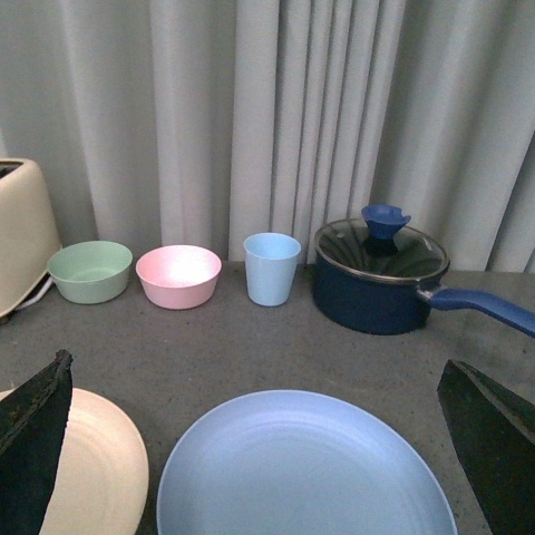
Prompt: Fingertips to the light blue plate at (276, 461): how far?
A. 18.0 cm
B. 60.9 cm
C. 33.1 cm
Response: C

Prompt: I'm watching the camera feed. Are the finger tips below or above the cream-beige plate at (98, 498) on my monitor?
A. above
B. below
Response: A

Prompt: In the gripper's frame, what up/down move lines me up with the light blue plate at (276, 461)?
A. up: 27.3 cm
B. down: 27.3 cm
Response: B

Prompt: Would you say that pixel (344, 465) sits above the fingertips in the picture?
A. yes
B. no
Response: B

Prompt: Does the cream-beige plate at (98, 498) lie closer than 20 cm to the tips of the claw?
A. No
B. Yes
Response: A

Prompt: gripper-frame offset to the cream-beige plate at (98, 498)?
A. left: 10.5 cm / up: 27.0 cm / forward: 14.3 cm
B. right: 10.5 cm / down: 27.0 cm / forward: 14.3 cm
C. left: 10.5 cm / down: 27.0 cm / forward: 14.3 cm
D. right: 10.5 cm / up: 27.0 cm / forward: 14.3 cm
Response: C

